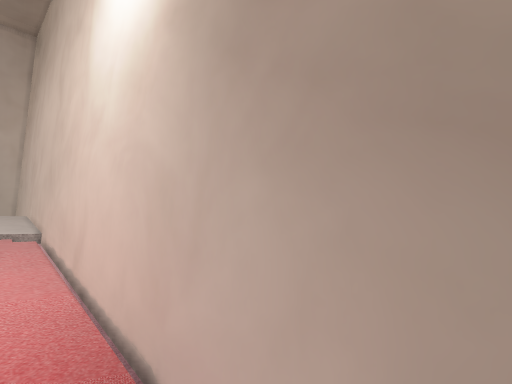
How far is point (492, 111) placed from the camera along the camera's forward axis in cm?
23.8

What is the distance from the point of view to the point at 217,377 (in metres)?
0.461

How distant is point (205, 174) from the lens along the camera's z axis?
1.764 ft

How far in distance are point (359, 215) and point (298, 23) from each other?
0.294m

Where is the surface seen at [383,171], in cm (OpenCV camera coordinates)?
(13.9, -2.2, 29.8)

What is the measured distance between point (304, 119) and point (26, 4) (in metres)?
3.716

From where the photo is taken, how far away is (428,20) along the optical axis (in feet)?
0.917

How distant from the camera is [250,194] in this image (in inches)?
17.43

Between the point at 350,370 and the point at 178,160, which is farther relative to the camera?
the point at 178,160

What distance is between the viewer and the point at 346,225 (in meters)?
0.323

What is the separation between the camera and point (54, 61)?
2.105m

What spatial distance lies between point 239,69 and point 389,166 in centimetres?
32.5

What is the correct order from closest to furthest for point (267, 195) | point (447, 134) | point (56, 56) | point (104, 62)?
point (447, 134), point (267, 195), point (104, 62), point (56, 56)

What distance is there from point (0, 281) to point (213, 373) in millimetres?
1069

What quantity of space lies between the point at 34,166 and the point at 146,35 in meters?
2.292

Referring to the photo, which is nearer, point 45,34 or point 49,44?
point 49,44

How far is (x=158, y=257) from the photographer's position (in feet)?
2.117

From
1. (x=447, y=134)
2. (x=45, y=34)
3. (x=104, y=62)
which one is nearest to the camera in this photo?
(x=447, y=134)

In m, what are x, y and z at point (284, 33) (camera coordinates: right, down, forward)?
(0.044, -0.244, 0.420)

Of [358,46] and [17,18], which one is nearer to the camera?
[358,46]

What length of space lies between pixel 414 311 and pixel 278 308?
6.93 inches

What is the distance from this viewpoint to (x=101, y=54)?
1.159 metres

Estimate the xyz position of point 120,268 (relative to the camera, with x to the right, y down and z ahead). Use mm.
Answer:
(-399, 225, 805)
